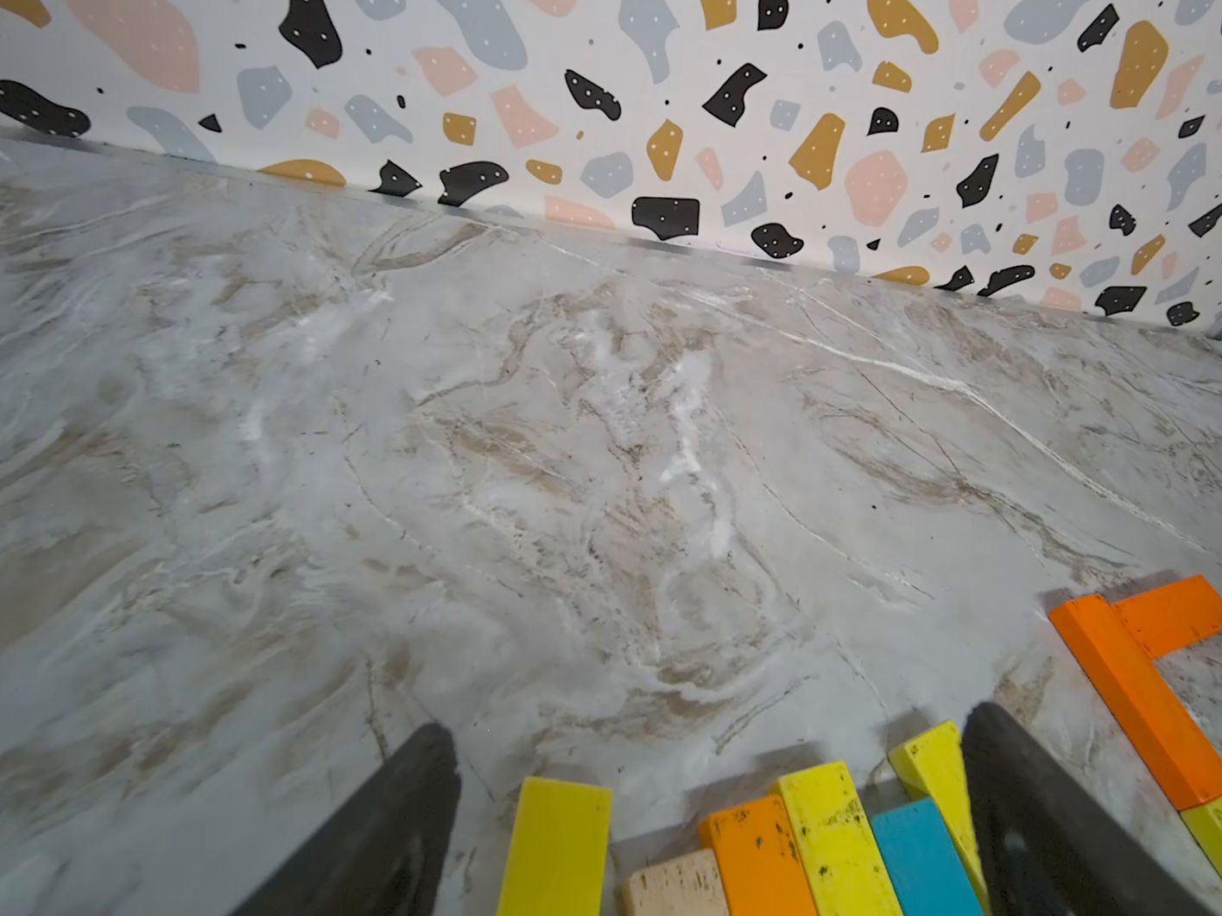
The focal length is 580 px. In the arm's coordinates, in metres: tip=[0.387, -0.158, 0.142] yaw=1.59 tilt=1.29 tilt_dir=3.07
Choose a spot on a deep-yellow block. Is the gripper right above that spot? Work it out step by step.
Deep-yellow block: at (562, 820)
Where the gripper would land: (582, 893)
Gap right in the image ≈ -0.009 m
Gap up in the image ≈ 0.017 m
Image right, in the arm's axes = (cos(yaw), sin(yaw)) = (cos(1.59), sin(1.59)) = (-0.019, 1.000)
Image up, in the arm's axes = (-sin(yaw), cos(yaw)) = (-1.000, -0.019)
Move = gap right × image right + gap up × image up = -0.009 × (-0.019, 1.000) + 0.017 × (-1.000, -0.019) = (-0.017, -0.009) m
Goal = tip + move = (0.387, -0.158) + (-0.017, -0.009) = (0.370, -0.167) m
Length of the move = √((-0.017)² + (-0.009)²) = 0.019 m
Lined up (within 0.02 m)? 0.019 < 0.02, so yes
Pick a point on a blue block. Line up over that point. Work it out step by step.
Blue block: at (914, 838)
Where the gripper would land: (582, 893)
Gap right in the image ≈ 0.116 m
Gap up in the image ≈ 0.019 m
Image right, in the arm's axes = (cos(yaw), sin(yaw)) = (cos(1.59), sin(1.59)) = (-0.019, 1.000)
Image up, in the arm's axes = (-sin(yaw), cos(yaw)) = (-1.000, -0.019)
Move = gap right × image right + gap up × image up = 0.116 × (-0.019, 1.000) + 0.019 × (-1.000, -0.019) = (-0.021, 0.116) m
Goal = tip + move = (0.387, -0.158) + (-0.021, 0.116) = (0.366, -0.042) m
Length of the move = √((-0.021)² + 0.116²) = 0.118 m
Lined up already (within 0.02 m)? 0.118 ≥ 0.02, so no
